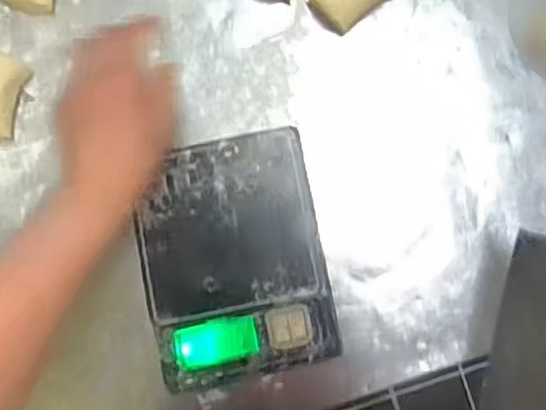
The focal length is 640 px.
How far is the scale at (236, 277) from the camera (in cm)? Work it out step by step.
Edge pixels: (209, 140), (259, 375)
Actual size ≈ 20.8 cm
Apparent size = √((259 - 209)² + (375 - 140)²) = 240 px
Depth = focal length · actual size / apparent size = 640 · 20.8 / 240 = 55.5 cm
